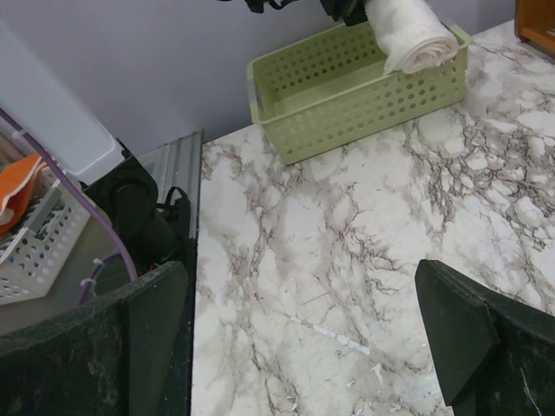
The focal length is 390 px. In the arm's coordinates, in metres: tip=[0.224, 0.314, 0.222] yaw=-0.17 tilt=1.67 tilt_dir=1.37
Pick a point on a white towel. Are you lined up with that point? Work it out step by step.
White towel: at (416, 41)
Spot straight below the gripper: below the image
Offset right in the image: about 0.102 m
Offset up in the image: about 0.358 m
Image right, in the arm's axes = (cos(yaw), sin(yaw)) = (cos(-0.17), sin(-0.17)) = (0.986, -0.169)
Image up, in the arm's axes = (-sin(yaw), cos(yaw)) = (0.169, 0.986)
Move = offset right * image right + offset up * image up = 0.102 * (0.986, -0.169) + 0.358 * (0.169, 0.986) = (0.161, 0.336) m
Goal = tip + move = (0.224, 0.314) + (0.161, 0.336) = (0.385, 0.650) m
Distance to move = sqrt(0.161^2 + 0.336^2) = 0.373 m
Lined up (within 0.02 m)? 0.373 >= 0.02, so no
